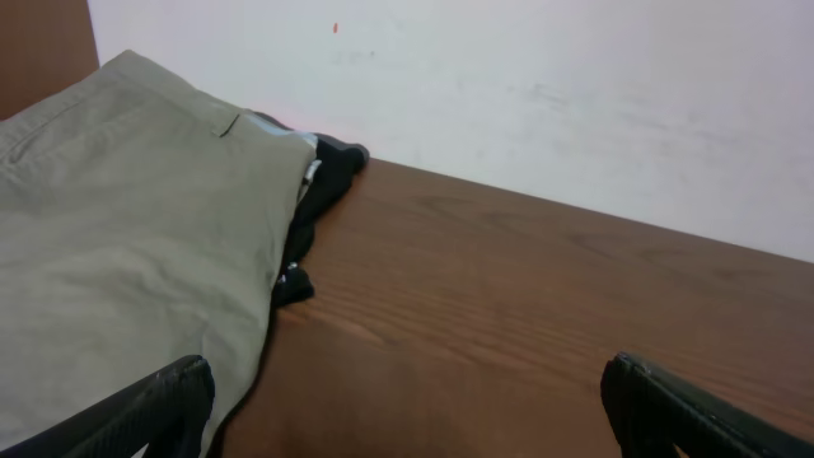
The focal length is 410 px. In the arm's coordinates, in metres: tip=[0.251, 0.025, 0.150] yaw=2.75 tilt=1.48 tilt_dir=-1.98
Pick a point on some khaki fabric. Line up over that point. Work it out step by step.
Khaki fabric: pixel (150, 180)
Spot straight below the gripper: below the image
Offset right in the image ~ -0.205 m
Offset up in the image ~ 0.261 m
Image right, in the arm's axes = (cos(yaw), sin(yaw)) = (cos(2.75), sin(2.75)) = (-0.924, 0.382)
Image up, in the arm's axes = (-sin(yaw), cos(yaw)) = (-0.382, -0.924)
Move = offset right * image right + offset up * image up = -0.205 * (-0.924, 0.382) + 0.261 * (-0.382, -0.924) = (0.090, -0.319) m
Target = tip + move = (0.251, 0.025) + (0.090, -0.319) = (0.341, -0.294) m
Distance to move = sqrt(0.090**2 + (-0.319)**2) = 0.331 m
Lined up before the move (within 0.02 m)? 0.331 >= 0.02, so no
